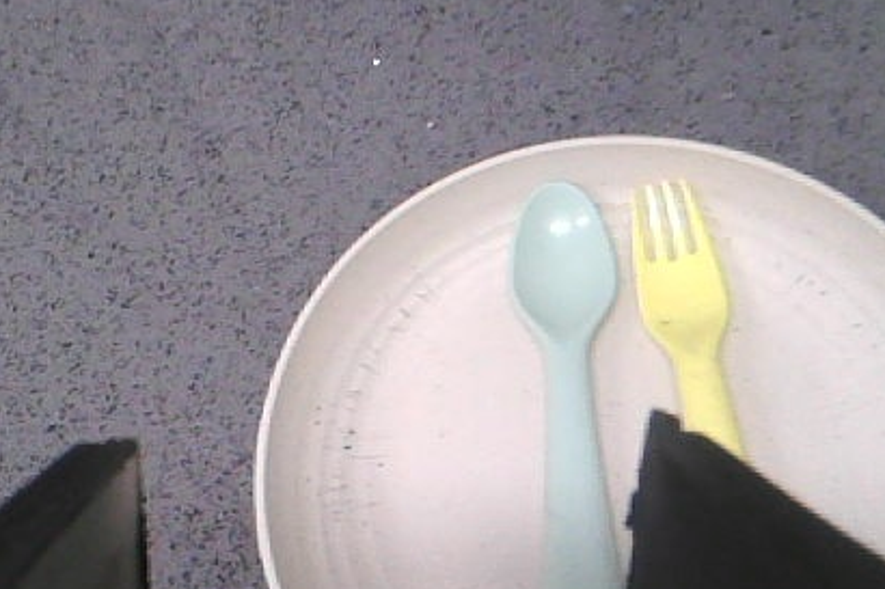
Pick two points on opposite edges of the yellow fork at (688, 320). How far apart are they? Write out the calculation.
Actual size ≈ 2.3 cm
Opposite edges: (649, 326), (728, 315)
Size in the image = √((728 − 649)² + (326 − 315)²) = 80 px
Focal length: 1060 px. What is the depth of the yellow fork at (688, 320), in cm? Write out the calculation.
Distance from the camera = focal length × actual size ÷ size in the image = 1060 × 2.3 ÷ 80 = 30.5 cm
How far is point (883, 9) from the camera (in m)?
0.363
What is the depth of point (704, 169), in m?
0.323
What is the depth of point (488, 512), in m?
0.305
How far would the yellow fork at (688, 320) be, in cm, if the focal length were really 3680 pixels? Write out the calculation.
Distance from the camera = focal length × actual size ÷ size in the image = 3680 × 2.3 ÷ 80 = 105.8 cm
